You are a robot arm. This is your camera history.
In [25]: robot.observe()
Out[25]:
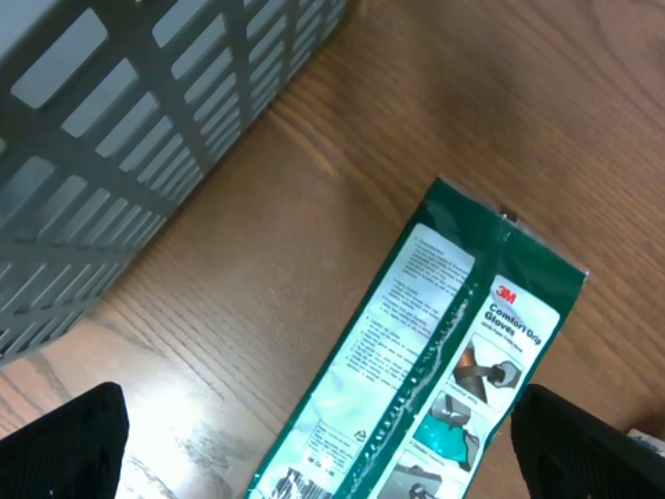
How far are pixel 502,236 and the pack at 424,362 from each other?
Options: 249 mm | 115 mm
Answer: 115 mm
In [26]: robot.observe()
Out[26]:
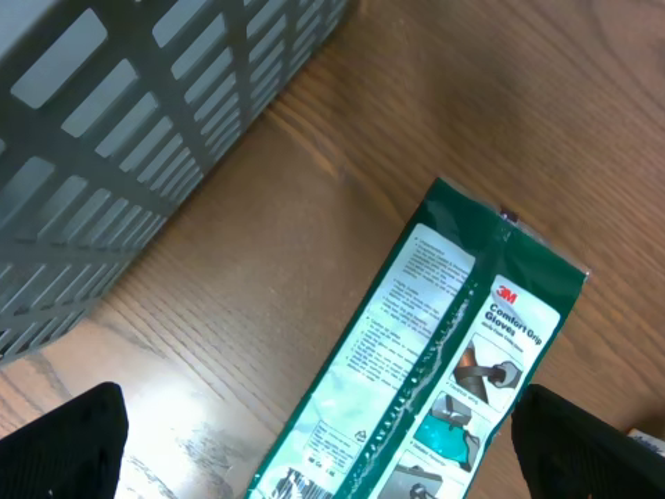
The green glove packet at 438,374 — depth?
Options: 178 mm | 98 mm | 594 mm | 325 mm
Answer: 325 mm
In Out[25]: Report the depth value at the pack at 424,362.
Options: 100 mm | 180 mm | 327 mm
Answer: 327 mm
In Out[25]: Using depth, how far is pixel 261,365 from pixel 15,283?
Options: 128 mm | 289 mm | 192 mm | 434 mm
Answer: 192 mm
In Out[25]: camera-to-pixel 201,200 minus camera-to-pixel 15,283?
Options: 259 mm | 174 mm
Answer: 174 mm
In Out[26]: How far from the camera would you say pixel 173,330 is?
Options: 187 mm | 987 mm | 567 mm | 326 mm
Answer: 326 mm
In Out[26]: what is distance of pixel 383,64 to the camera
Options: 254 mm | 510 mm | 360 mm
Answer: 360 mm
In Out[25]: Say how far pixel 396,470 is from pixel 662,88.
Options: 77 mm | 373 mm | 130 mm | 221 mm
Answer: 373 mm
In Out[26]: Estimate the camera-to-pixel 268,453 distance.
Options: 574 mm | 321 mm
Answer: 321 mm
